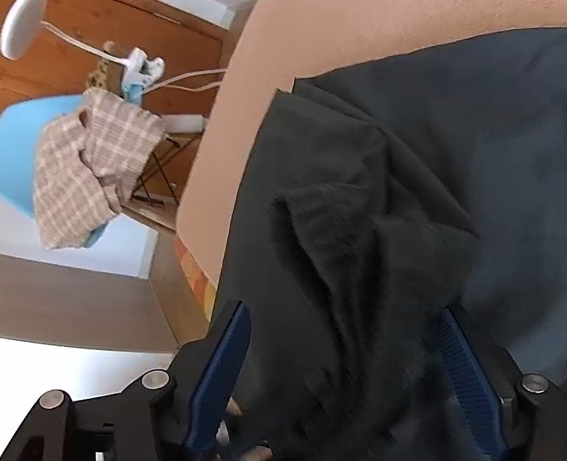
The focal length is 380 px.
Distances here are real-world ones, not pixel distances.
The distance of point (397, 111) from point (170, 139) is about 852 millimeters.
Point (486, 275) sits 126 millimeters from the camera.
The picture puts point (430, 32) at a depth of 172 millimeters.
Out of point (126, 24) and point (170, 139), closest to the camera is point (170, 139).
